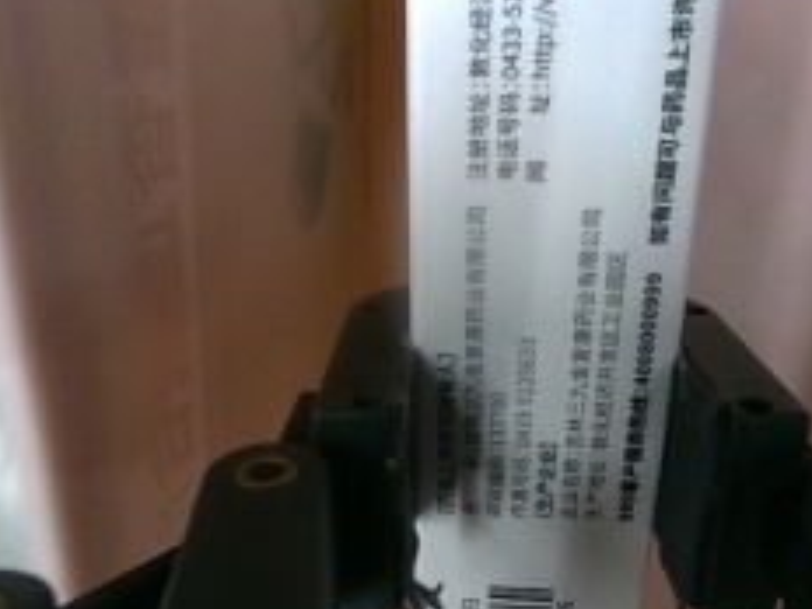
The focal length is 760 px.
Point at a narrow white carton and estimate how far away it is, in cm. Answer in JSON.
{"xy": [551, 162], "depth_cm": 7.9}
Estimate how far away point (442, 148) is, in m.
0.079
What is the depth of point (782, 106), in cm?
15.8
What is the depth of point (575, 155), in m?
0.079
